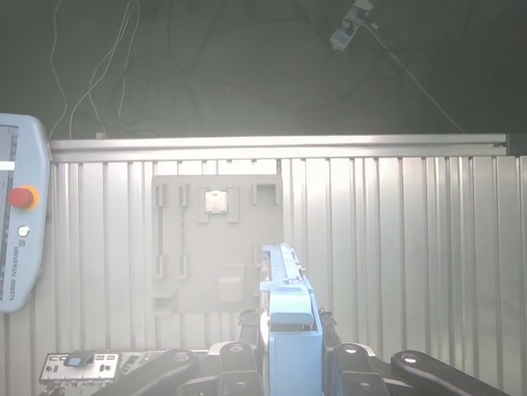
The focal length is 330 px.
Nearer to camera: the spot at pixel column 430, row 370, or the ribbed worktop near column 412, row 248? The spot at pixel column 430, row 370
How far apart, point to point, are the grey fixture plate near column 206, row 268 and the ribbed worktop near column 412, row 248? 33.1 cm
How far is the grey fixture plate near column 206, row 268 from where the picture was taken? 51.1 cm
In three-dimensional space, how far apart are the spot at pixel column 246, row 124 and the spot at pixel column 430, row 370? 129.6 cm
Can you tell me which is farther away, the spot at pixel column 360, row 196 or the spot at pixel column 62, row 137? The spot at pixel column 62, row 137
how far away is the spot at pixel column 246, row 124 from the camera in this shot 133.8 cm
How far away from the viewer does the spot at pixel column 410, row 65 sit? 135.4 cm
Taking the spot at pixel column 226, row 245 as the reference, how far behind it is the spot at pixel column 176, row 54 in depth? 82.2 cm
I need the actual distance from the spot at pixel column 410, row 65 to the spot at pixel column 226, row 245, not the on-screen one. 125.5 cm
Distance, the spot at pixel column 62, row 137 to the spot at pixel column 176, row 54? 58.5 cm
